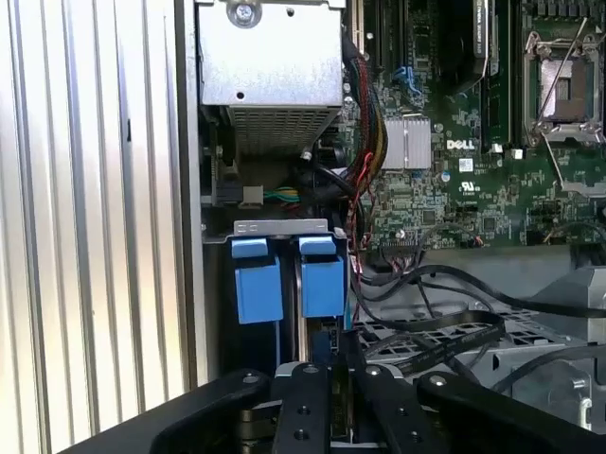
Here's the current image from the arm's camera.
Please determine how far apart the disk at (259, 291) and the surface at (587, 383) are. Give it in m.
My estimate is 0.182 m.
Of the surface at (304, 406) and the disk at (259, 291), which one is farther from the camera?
The disk at (259, 291), by depth.
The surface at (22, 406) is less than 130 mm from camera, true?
No.
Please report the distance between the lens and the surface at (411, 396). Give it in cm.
9.0 cm or so.
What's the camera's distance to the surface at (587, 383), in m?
Its depth is about 0.199 m.
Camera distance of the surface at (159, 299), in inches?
Looks like 12.7 in.
